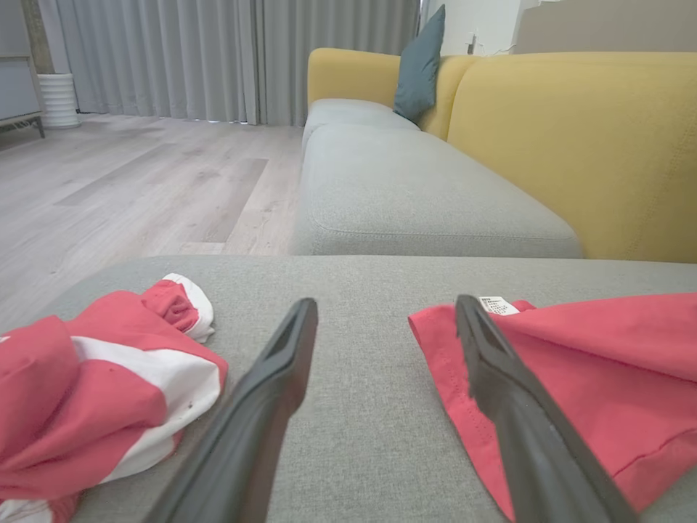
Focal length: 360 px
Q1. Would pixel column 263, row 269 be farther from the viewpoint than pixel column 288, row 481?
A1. yes

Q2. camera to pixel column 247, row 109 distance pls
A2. roughly 348 cm

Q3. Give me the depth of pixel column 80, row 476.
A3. roughly 16 cm

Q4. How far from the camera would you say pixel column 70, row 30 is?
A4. roughly 316 cm

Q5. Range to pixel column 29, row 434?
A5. roughly 16 cm

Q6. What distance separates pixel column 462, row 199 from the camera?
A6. roughly 69 cm

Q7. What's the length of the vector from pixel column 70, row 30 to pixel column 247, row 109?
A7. roughly 153 cm

